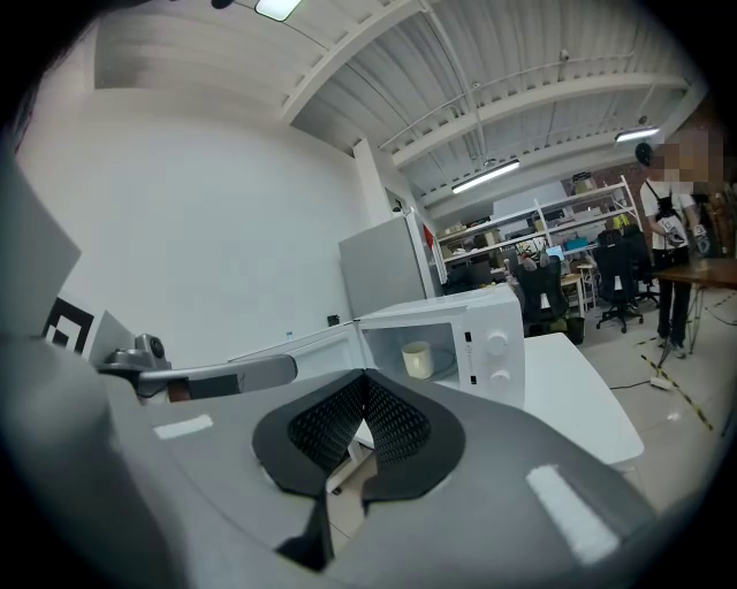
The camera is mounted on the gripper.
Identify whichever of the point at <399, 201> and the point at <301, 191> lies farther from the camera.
point at <399, 201>
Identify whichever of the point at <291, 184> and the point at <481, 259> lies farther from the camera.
point at <481, 259>
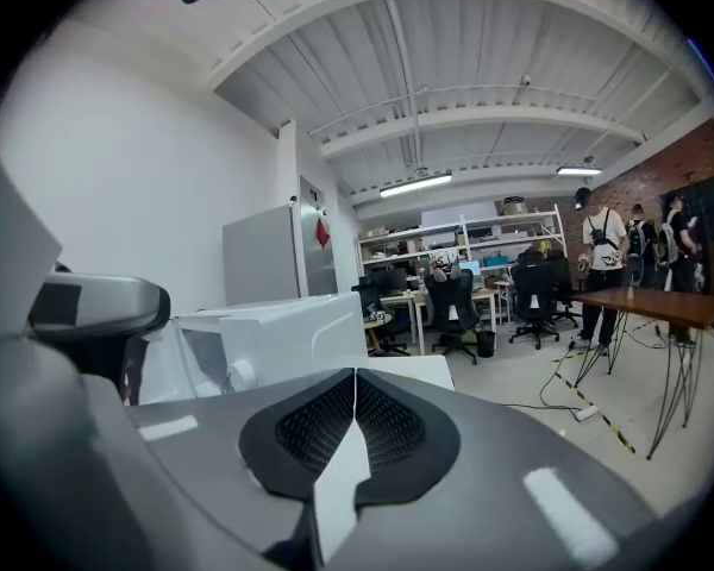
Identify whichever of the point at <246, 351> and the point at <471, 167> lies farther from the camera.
point at <471, 167>
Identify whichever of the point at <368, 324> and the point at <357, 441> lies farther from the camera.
point at <368, 324>
